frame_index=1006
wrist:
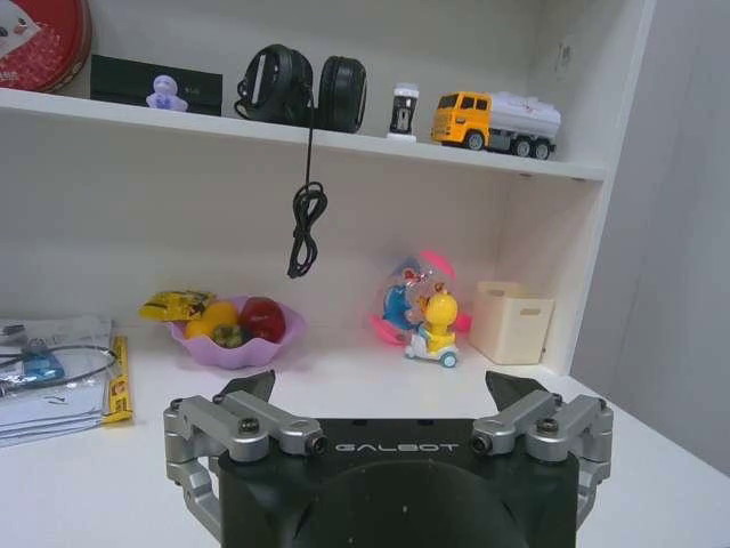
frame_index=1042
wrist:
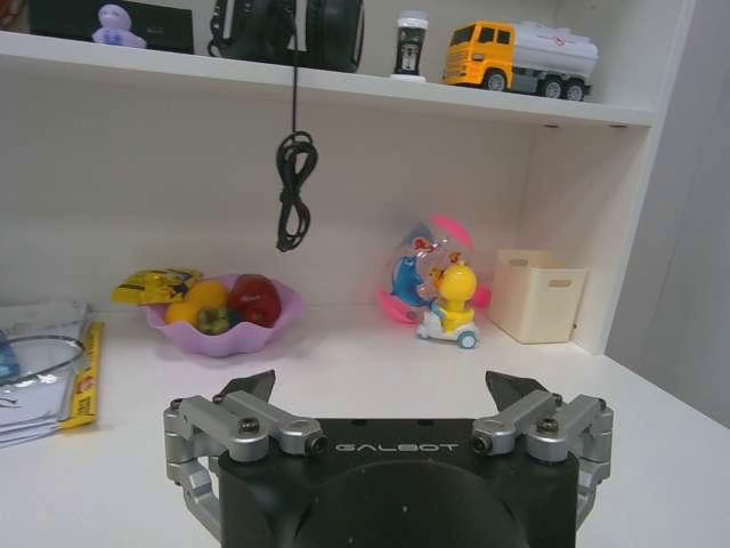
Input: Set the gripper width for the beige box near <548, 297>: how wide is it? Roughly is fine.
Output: 0.13 meters.
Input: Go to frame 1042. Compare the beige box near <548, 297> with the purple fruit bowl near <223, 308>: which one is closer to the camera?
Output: The purple fruit bowl.
